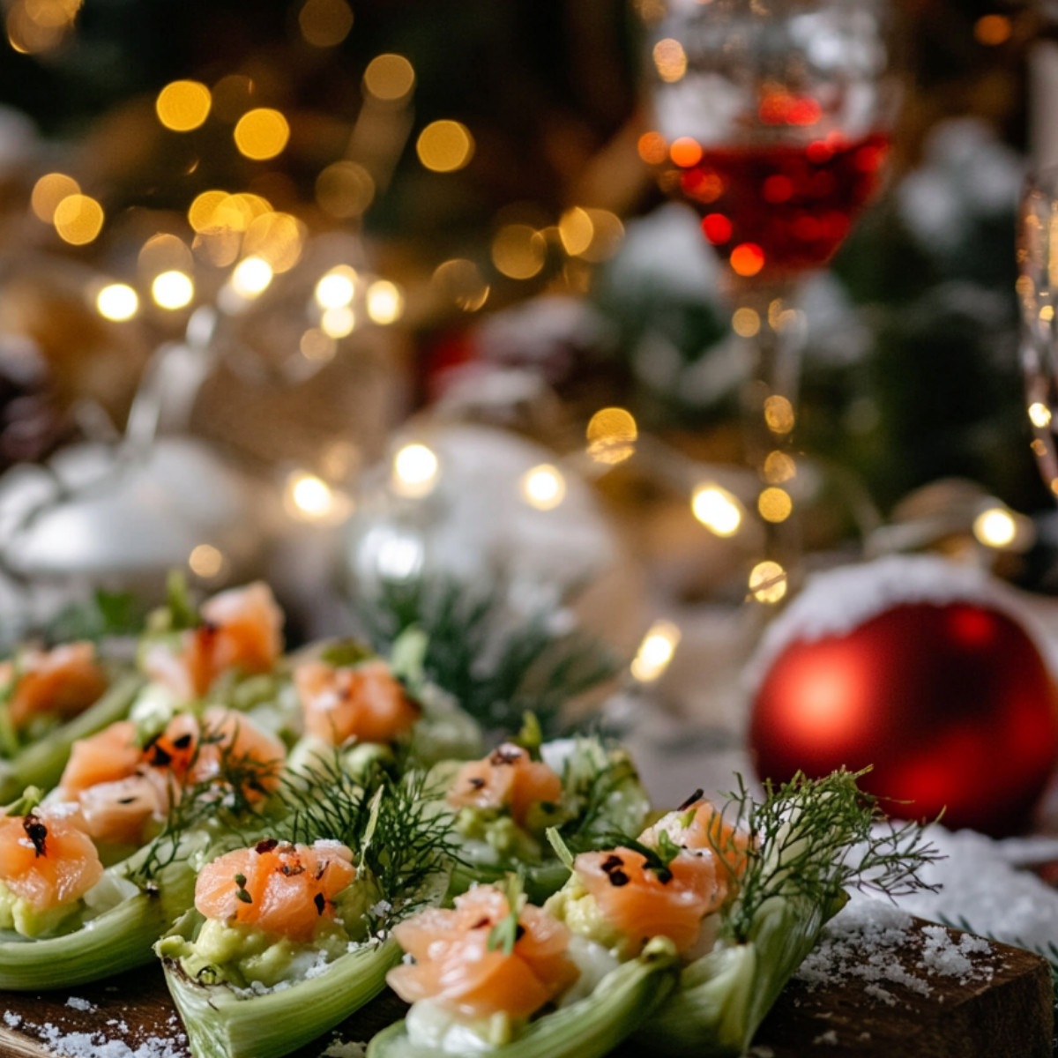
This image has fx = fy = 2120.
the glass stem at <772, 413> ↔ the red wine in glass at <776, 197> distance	6.7 centimetres
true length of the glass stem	9.2 centimetres
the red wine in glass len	6.1 centimetres
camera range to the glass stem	64.3 centimetres
